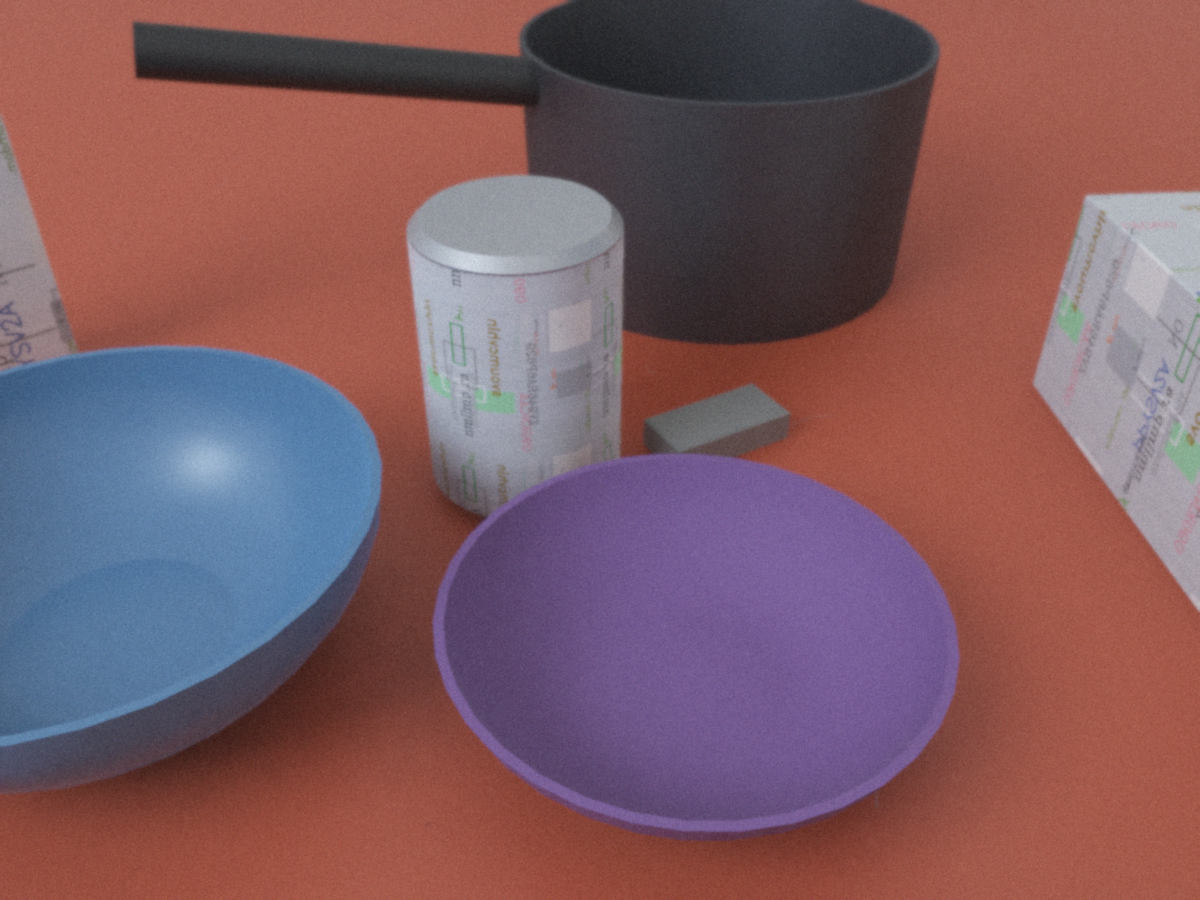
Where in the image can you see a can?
(517,333)

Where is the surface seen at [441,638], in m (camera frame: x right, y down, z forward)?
(-0.045, 0.054, 0.310)

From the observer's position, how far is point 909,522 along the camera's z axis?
41.1 centimetres

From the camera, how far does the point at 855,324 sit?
532mm

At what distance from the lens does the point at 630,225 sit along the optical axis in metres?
0.491

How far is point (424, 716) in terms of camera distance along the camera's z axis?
0.336 metres

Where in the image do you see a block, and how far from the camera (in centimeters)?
(719, 425), 43.8 centimeters

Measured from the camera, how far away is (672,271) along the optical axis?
0.496 m

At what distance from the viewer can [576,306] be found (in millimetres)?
359

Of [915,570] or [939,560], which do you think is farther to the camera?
[939,560]

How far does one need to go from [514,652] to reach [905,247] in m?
0.368

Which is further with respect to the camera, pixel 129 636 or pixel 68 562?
pixel 68 562

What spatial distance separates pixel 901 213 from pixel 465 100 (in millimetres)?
214

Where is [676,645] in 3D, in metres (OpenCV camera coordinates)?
(0.025, 0.064, 0.355)

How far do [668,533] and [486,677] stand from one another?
0.090 m

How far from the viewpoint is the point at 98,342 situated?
20.33 inches

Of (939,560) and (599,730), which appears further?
(939,560)

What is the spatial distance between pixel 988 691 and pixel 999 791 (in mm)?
38

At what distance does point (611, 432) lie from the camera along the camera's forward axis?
406 millimetres
